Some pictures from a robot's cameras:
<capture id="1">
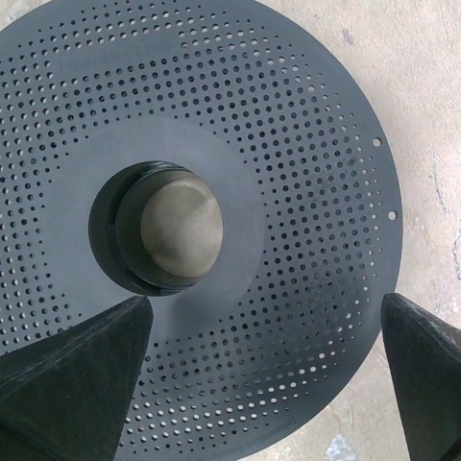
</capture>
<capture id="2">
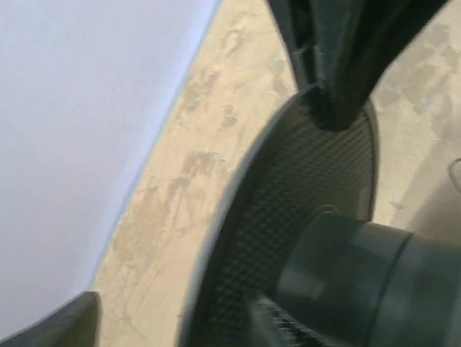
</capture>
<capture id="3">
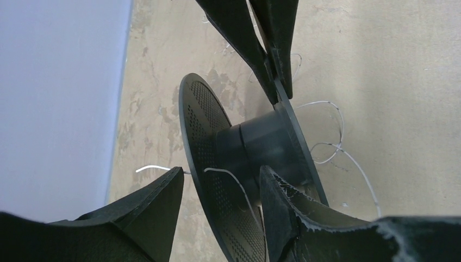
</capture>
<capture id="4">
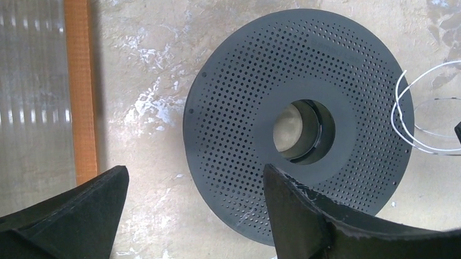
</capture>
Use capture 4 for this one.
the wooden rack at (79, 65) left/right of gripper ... Left.
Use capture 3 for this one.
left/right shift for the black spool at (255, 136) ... 2.7 centimetres right.
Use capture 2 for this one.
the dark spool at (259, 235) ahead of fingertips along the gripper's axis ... 1.8 centimetres.
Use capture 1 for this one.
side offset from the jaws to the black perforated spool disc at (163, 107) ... 4.2 centimetres left.
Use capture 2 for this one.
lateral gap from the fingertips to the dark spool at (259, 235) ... 3.2 centimetres right.
